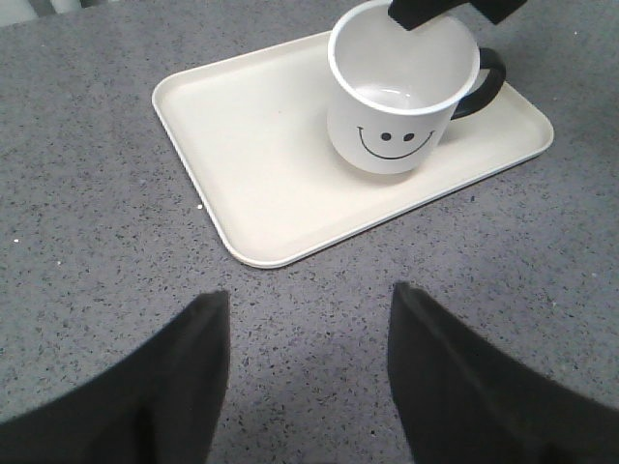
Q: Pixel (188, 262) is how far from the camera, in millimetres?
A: Roughly 331 mm
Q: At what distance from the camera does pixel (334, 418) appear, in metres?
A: Roughly 0.276 m
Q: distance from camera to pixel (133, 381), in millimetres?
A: Roughly 75 mm
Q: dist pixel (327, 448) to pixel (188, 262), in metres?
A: Roughly 0.150 m
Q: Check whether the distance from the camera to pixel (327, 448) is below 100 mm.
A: No
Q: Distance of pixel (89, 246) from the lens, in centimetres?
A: Roughly 33.5 cm
